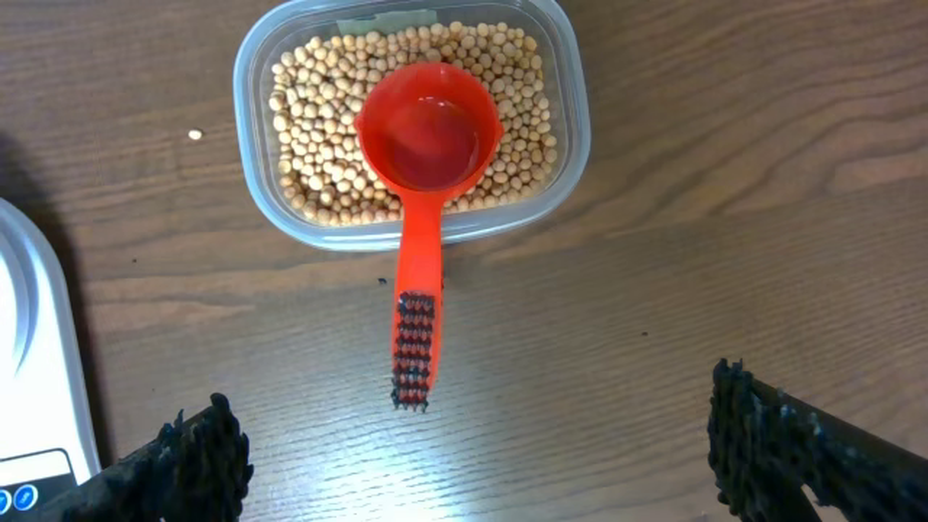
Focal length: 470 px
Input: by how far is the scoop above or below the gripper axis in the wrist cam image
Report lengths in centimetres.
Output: 3.6cm up.
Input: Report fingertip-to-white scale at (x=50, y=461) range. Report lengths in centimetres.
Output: Distance is 28.8cm.
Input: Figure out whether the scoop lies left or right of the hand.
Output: Left, no doubt.
